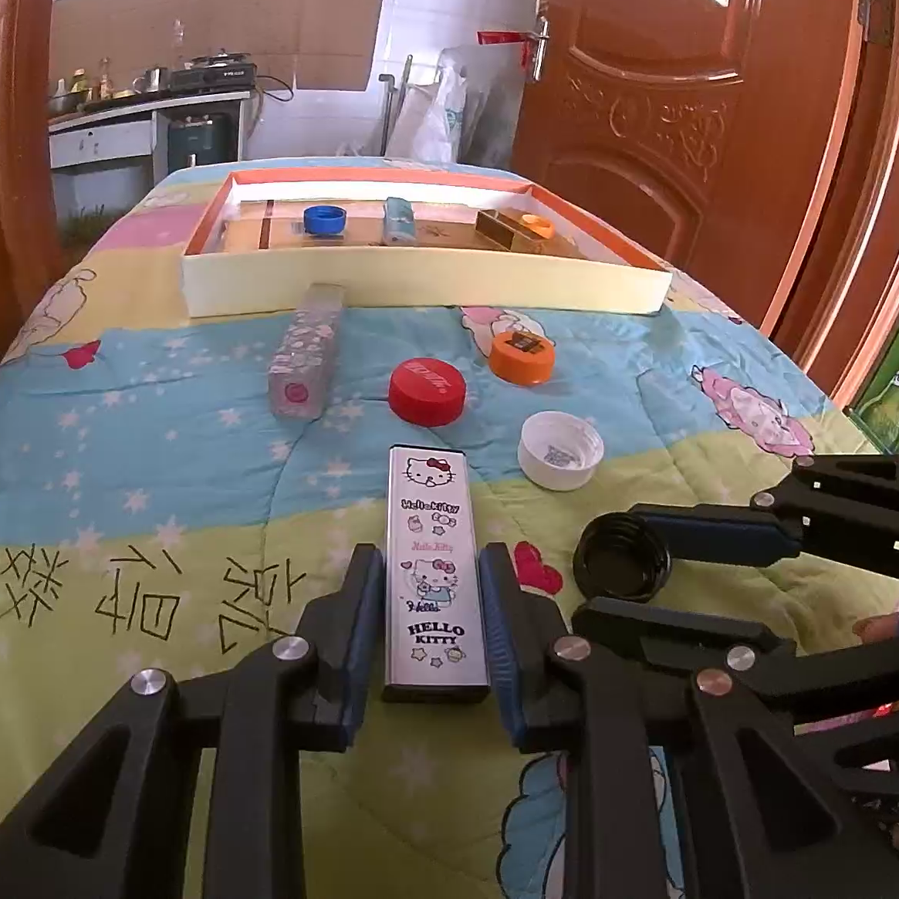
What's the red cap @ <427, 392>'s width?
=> 2.9 cm
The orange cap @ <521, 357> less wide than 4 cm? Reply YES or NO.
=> YES
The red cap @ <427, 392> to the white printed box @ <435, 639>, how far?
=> 9.6 cm
